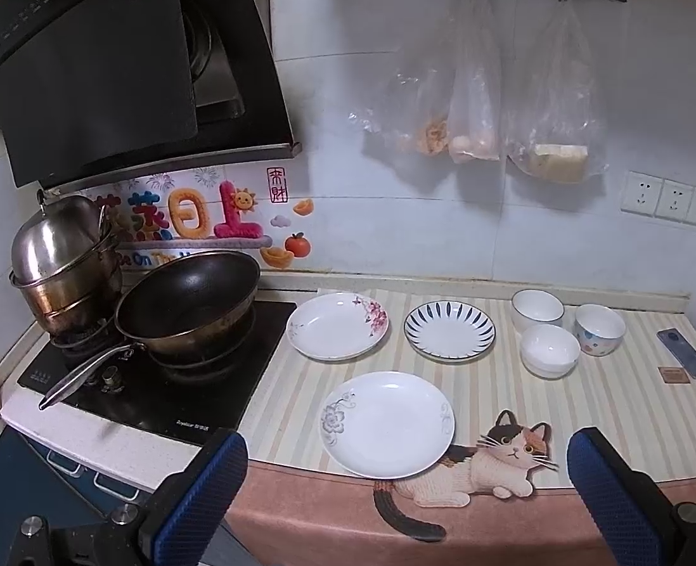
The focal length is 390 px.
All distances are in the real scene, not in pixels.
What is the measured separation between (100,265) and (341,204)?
0.561m

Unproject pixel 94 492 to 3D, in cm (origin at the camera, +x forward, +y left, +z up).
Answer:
(59.4, 55.1, -40.7)

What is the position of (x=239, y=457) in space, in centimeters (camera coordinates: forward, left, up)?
(10.8, 3.5, -5.2)

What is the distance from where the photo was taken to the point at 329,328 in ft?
2.569

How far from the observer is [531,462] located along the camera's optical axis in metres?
0.477

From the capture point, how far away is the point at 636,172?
589 millimetres

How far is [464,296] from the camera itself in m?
0.827

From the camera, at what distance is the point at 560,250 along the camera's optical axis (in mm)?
731

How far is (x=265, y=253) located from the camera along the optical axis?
0.891 m

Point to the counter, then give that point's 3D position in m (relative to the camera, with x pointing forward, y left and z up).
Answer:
[627, 412], at (0.512, -0.473, -0.218)

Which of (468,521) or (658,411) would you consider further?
(658,411)

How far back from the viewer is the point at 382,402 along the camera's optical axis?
0.612 m

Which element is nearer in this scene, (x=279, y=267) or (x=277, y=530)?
(x=277, y=530)

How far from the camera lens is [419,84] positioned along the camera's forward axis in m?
0.553

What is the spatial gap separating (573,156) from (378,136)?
0.352 metres

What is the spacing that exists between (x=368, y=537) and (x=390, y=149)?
2.114ft

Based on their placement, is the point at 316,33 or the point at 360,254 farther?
the point at 360,254

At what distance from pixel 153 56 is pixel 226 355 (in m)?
0.527
